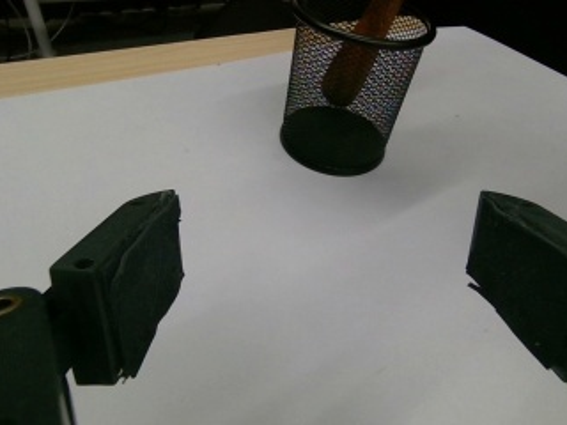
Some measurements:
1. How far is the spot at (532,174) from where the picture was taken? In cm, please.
30.6 cm
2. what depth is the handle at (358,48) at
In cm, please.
20.9 cm
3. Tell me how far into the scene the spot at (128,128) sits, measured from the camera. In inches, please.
11.3 in
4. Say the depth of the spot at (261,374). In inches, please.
6.9 in
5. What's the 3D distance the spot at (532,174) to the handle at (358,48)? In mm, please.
199 mm
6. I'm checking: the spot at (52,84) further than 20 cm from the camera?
Yep
